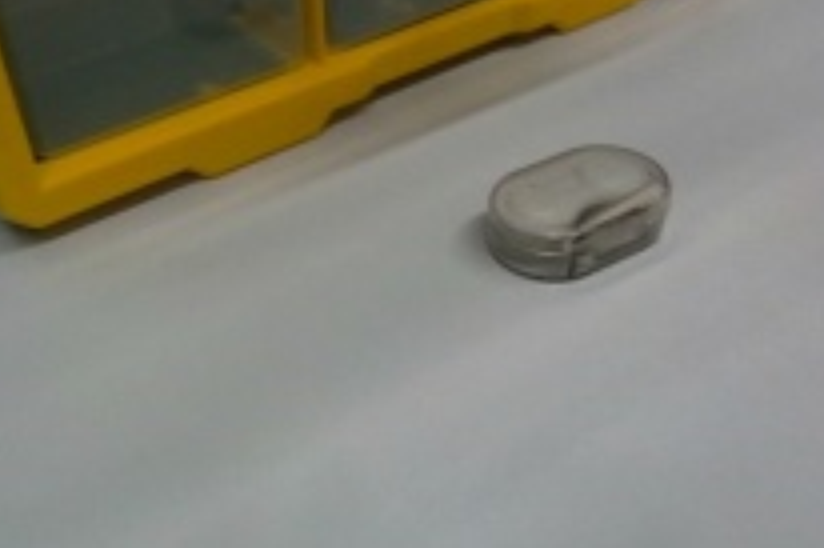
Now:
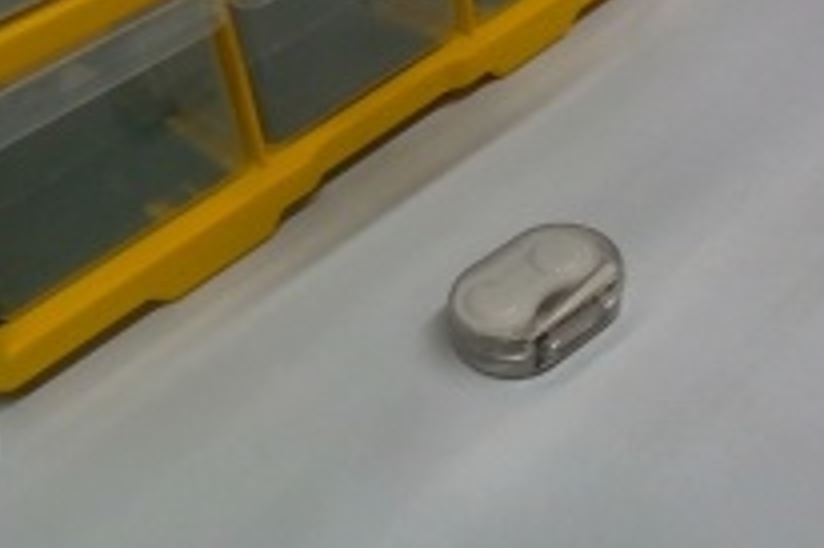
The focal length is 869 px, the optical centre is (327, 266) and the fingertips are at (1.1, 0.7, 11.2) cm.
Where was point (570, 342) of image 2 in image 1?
[607, 252]
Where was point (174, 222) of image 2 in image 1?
[223, 98]
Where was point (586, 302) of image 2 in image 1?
[629, 212]
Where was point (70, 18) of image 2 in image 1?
out of view
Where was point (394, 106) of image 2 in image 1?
[457, 33]
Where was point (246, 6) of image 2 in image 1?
out of view
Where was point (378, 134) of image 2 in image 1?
[437, 59]
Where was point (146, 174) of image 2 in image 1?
[200, 61]
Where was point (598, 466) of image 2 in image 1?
[622, 365]
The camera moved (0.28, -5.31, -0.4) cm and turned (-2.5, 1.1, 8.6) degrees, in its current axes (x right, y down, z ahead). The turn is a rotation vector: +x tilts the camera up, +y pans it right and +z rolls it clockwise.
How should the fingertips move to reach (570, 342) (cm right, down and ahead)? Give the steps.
Match in image 1: (607, 252)
Lens distortion: small
Corrected for the turn = (607, 252) rotated by (2.5, -1.1, -8.6) degrees = (581, 174)
Parallax in y = 174 - 342 = -168 px
Pixels from centre = 174 - 266 = -92 px
Depth = (focal length * move down - pixels from centre * move ahead) / parallax = (869 * (-5.31) - (-92) * (-0.4)) / (-168) = (-4614.39 - 36.8) / (-168) = -4651.19 / (-168) = 27.7 cm
Right of the camera = (x - centre x) * depth / focal length = (570 - 327) * 27.7 / 869 = 7.7 cm
Down from the camera = (y - centre y) * depth / focal length = (342 - 266) * 27.7 / 869 = 2.4 cm
Offset = (right, down, depth) - fingertips = (7.7, 2.4, 27.7) - (1.1, 0.7, 11.2) = (6.6, 1.7, 16.5) cm
Between the fingers? no
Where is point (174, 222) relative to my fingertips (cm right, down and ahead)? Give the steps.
Match in image 1: (223, 98)
Lens distortion: small
Corrected for the turn = (223, 98) rotated by (2.5, -1.1, -8.6) degrees = (178, 77)
Parallax in y = 77 - 222 = -145 px
Pixels from centre = 77 - 266 = -189 px
Depth = (focal length * move down - pixels from centre * move ahead) / parallax = (869 * (-5.31) - (-189) * (-0.4)) / (-145) = (-4614.39 - 75.6) / (-145) = -4689.99 / (-145) = 32.3 cm
Right of the camera = (x - centre x) * depth / focal length = (174 - 327) * 32.3 / 869 = -5.7 cm
Down from the camera = (y - centre y) * depth / focal length = (222 - 266) * 32.3 / 869 = -1.6 cm
Offset = (right, down, depth) - fingertips = (-5.7, -1.6, 32.3) - (1.1, 0.7, 11.2) = (-6.8, -2.3, 21.1) cm
Between the fingers? no
